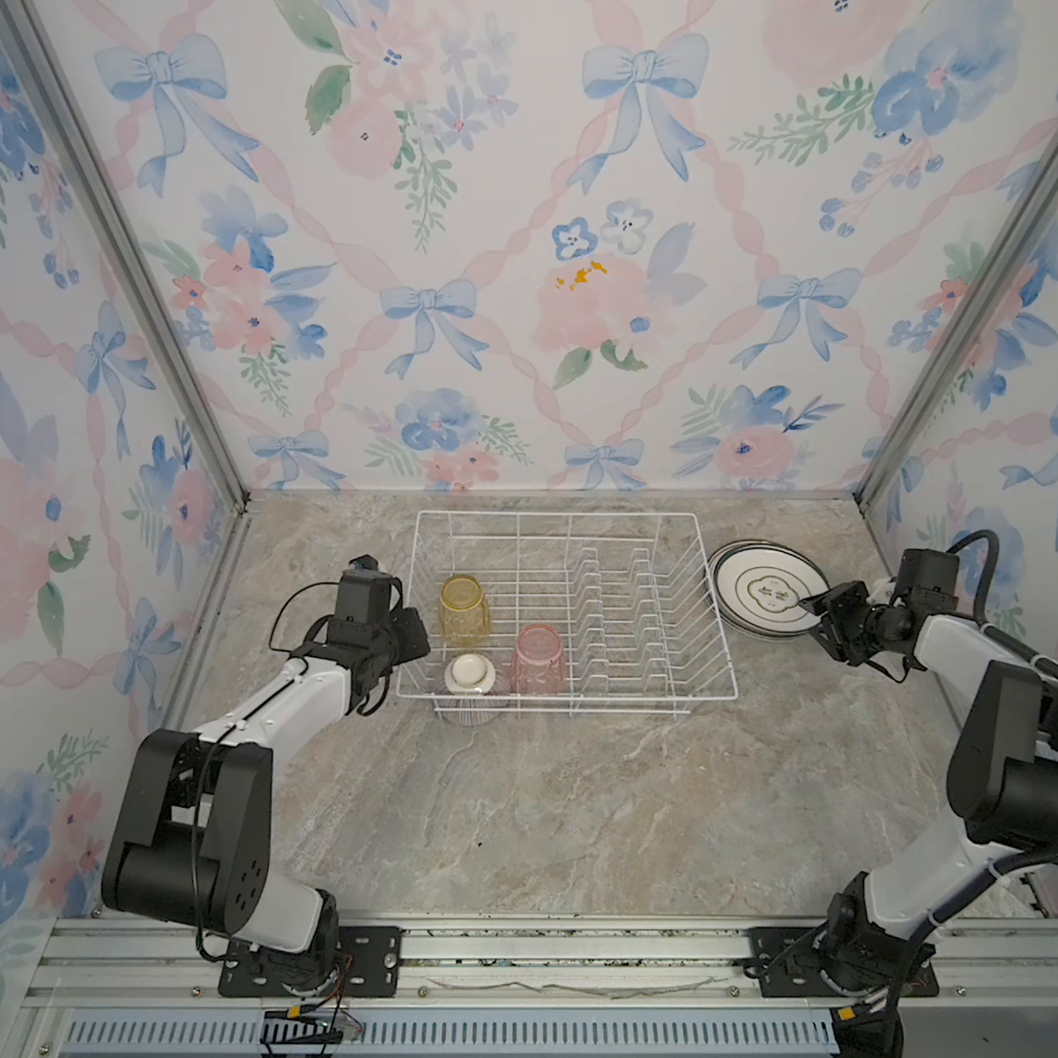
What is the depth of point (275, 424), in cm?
114.9
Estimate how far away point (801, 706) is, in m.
0.963
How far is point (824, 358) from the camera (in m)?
1.049
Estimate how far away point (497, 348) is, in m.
1.041
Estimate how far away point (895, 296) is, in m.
0.965
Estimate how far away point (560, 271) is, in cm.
94.6
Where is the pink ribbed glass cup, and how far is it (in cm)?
(540, 662), 87.6 cm
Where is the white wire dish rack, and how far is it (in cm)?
(544, 614), 106.3 cm
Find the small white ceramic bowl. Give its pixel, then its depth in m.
(465, 673), 0.909 m
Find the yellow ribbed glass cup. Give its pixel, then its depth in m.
(465, 618), 0.946 m
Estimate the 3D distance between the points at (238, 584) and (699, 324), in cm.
85.6
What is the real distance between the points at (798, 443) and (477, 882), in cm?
90.6
